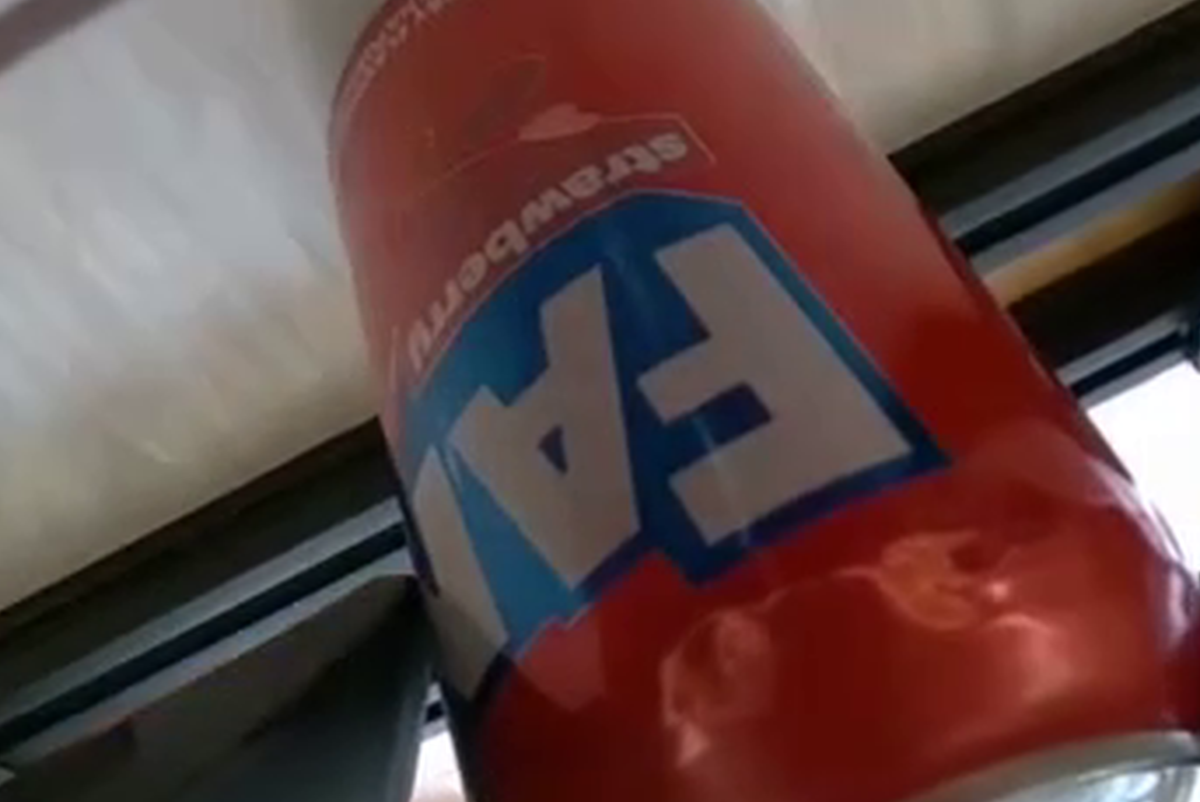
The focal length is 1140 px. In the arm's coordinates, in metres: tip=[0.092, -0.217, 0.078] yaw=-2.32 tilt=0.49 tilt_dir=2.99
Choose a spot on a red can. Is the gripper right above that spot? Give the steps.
Red can: pixel (757, 523)
Where the gripper would land: (794, 638)
Offset right in the image ≈ -0.008 m
Offset up in the image ≈ 0.024 m
Image right, in the arm's axes = (cos(yaw), sin(yaw)) = (cos(-2.32), sin(-2.32)) = (-0.681, -0.732)
Image up, in the arm's axes = (-sin(yaw), cos(yaw)) = (0.732, -0.681)
Move = offset right * image right + offset up * image up = -0.008 * (-0.681, -0.732) + 0.024 * (0.732, -0.681) = (0.023, -0.010) m
New position = tip + move = (0.092, -0.217) + (0.023, -0.010) = (0.115, -0.227) m
Length of the move = sqrt(0.023^2 + (-0.010)^2) = 0.025 m
Lined up (within 0.02 m)? 0.025 >= 0.02, so no
